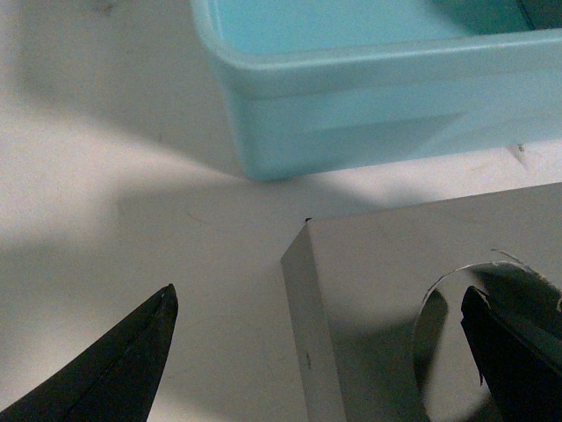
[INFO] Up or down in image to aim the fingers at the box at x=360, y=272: up
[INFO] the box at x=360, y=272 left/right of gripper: right
